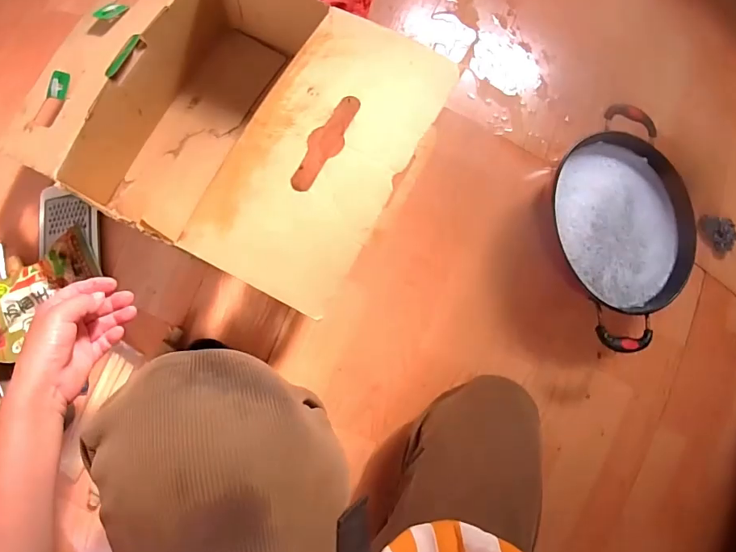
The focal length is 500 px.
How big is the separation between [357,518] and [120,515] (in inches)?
5.54

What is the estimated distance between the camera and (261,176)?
46.2cm

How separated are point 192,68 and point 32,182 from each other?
27.4 centimetres

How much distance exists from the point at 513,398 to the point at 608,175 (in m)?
0.34

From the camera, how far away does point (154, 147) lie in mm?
609

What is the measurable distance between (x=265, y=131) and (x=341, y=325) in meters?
0.26

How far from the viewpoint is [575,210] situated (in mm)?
609

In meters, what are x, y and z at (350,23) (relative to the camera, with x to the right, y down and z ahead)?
(-0.020, -0.274, 0.487)

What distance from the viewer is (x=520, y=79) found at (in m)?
0.69

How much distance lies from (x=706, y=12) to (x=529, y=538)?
1.08m

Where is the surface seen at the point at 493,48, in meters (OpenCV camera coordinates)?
(0.186, -0.353, 0.686)

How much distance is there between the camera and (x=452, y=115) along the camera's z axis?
668 millimetres

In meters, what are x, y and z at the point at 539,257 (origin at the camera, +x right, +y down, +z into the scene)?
(0.242, -0.030, 0.673)

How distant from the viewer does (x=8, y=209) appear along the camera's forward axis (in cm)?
57.8

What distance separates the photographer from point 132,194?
0.60 meters

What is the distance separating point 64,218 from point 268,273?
0.34m

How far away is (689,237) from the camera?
2.002 ft

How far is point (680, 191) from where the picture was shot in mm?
610
